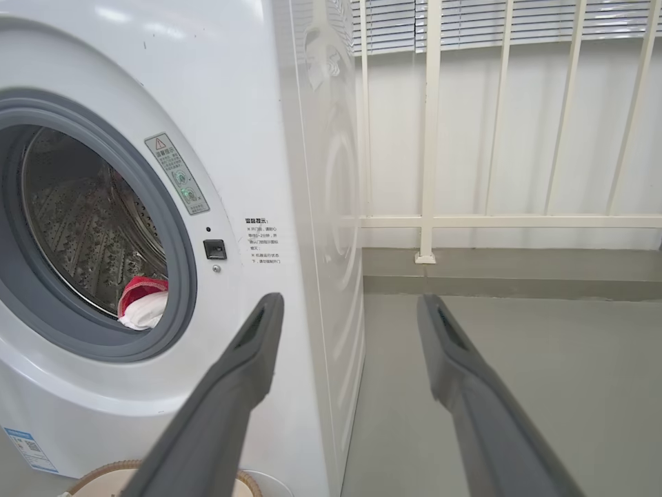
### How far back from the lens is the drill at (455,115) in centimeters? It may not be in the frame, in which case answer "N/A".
N/A

### is the spot at pixel (475,317) further away than 70 cm from cam
(Y/N)
Y

### Where in the image can you see the boxy white washing machine? It may not be in the frame, in which case answer "N/A".
(127,76)

### perforated steel drum visible? (Y/N)
Y

### does the spot at pixel (99,57) exceed 17 cm in distance from the camera
(Y/N)
Y

